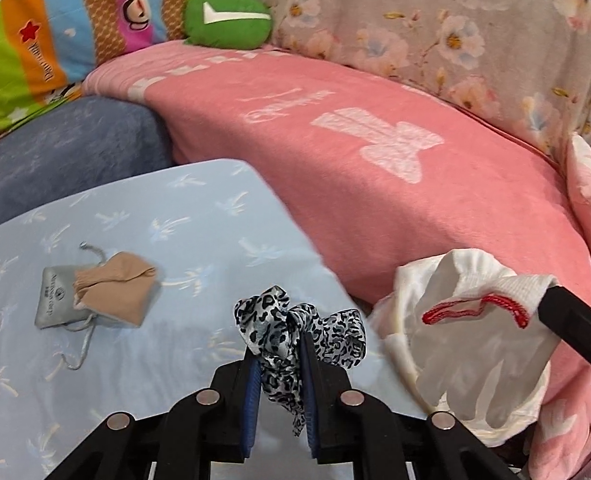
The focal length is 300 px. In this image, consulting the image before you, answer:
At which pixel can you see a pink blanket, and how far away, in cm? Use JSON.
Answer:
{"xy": [373, 153], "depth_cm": 45.0}

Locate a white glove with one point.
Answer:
(460, 351)

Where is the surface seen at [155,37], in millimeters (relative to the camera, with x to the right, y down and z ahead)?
(-498, -763, 817)

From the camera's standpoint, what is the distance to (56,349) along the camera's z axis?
0.207 meters

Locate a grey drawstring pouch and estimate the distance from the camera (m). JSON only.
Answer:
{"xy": [57, 298], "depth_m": 0.239}

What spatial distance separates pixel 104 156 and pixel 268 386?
66.3cm

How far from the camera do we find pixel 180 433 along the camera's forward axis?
5.7 cm

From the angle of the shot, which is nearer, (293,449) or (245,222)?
(293,449)

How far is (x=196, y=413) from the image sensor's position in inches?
2.57

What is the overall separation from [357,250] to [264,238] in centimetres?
18.4

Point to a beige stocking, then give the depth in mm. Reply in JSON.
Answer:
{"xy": [117, 288], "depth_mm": 232}

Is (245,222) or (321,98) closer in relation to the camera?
(245,222)

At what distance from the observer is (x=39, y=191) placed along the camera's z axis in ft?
1.394

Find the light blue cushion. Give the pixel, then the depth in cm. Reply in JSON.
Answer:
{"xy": [180, 220], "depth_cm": 35.1}

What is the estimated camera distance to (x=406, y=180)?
41.8 centimetres

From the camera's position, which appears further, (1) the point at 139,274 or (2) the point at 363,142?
(2) the point at 363,142

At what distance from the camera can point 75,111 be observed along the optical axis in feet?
2.022

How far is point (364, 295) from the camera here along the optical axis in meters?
0.507

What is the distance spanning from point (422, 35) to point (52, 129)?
110.5 centimetres

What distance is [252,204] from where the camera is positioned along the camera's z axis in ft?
1.284

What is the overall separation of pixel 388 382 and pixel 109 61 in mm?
1132

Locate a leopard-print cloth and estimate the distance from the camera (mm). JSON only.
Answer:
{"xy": [272, 331], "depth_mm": 104}

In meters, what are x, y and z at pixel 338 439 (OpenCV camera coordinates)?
(0.012, 0.050, 0.062)
